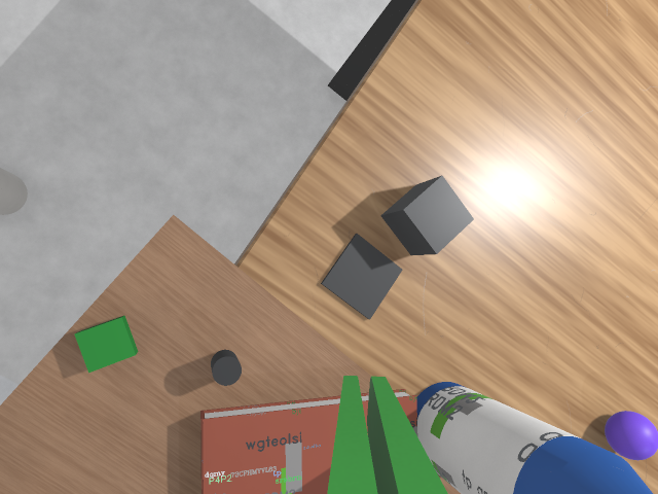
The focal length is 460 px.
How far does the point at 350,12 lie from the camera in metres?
1.197

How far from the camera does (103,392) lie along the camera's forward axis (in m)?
0.298

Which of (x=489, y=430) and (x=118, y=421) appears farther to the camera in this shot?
(x=118, y=421)

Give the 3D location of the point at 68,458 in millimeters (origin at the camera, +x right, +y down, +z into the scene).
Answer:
(-166, 135, 291)

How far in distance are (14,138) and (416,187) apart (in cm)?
97.0

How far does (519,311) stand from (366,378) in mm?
150

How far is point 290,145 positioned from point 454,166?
0.803 metres

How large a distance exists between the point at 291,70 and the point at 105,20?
430mm

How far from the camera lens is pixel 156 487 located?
30.5 cm

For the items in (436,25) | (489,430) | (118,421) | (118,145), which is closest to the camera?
(489,430)

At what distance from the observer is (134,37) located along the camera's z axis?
104.3 cm

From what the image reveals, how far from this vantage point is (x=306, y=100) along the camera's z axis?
1.154m

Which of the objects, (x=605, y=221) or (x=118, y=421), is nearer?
(x=118, y=421)

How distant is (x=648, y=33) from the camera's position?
1.478 feet

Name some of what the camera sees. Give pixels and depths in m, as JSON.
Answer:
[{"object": "tile", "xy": [362, 276], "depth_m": 0.351}, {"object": "ball", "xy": [631, 435], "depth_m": 0.383}, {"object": "block", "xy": [106, 344], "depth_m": 0.288}, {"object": "cap", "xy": [225, 367], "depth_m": 0.296}, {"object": "bottle", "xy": [512, 449], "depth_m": 0.256}]

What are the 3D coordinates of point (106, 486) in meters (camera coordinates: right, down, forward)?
(-0.144, 0.155, 0.297)

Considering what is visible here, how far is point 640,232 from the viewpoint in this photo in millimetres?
437

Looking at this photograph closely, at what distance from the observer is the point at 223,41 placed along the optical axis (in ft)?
3.610
